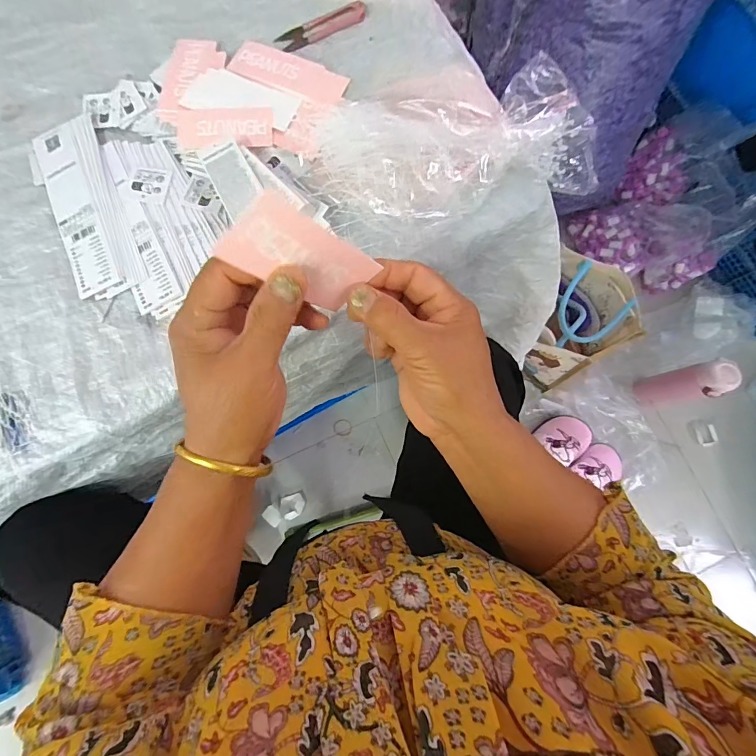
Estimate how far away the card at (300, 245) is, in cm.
21.5
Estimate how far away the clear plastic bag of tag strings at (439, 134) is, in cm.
38.3
